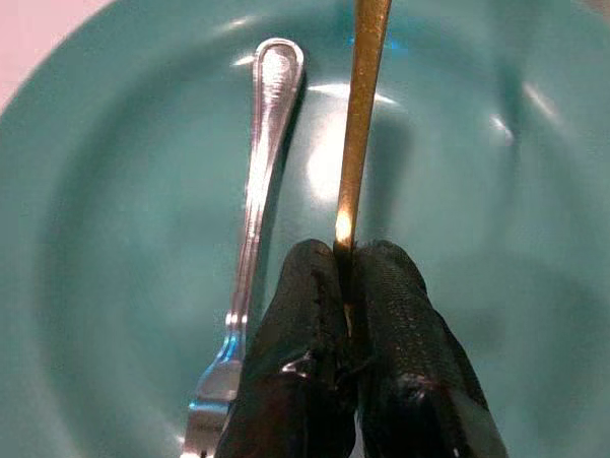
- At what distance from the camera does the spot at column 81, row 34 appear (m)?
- 0.137 m
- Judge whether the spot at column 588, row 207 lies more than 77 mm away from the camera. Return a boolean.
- true
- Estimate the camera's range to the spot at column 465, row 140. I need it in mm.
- 131 mm
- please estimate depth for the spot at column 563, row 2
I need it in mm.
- 117 mm
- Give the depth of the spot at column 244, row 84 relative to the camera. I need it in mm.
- 143 mm
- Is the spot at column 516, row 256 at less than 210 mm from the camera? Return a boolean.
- true
